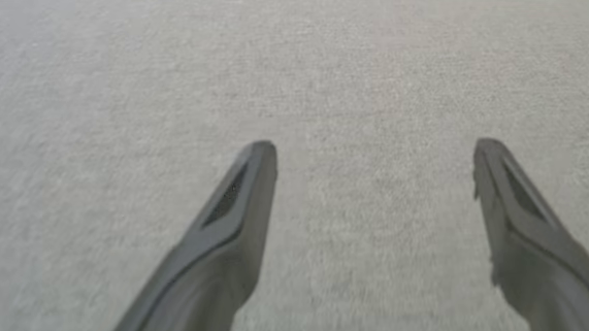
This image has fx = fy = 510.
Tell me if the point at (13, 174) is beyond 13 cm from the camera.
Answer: Yes.
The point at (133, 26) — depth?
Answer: It's 30.0 cm away.
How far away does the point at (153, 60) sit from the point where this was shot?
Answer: The point at (153, 60) sits about 26.7 cm away.
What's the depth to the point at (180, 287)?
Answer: Roughly 7.4 cm from the viewpoint.
